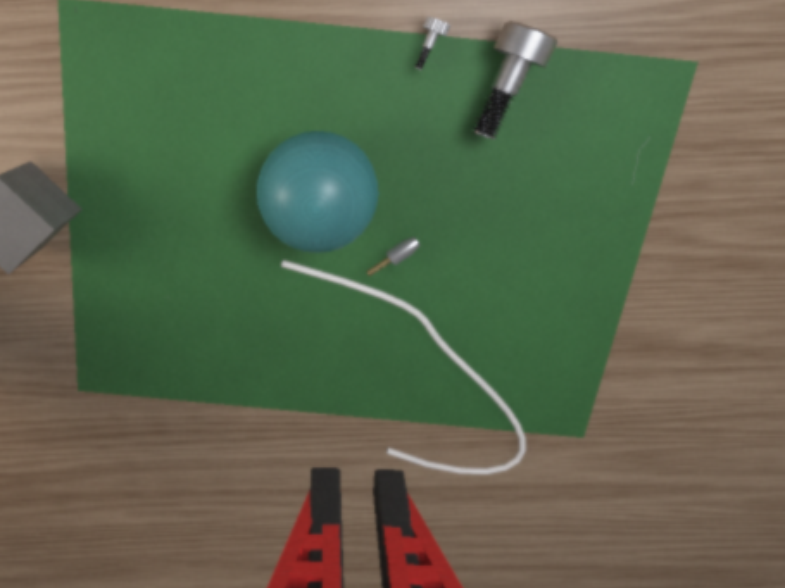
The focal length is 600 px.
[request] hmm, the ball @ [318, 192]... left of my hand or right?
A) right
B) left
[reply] B) left
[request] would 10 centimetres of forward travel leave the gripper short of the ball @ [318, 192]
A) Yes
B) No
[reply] A) Yes
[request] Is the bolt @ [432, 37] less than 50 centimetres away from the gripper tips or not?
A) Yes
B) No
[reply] A) Yes
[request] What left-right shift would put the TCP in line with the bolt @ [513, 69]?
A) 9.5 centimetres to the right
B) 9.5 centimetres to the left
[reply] A) 9.5 centimetres to the right
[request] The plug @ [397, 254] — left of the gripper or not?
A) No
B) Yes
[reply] A) No
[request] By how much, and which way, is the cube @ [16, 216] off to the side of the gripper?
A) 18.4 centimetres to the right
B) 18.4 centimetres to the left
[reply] B) 18.4 centimetres to the left
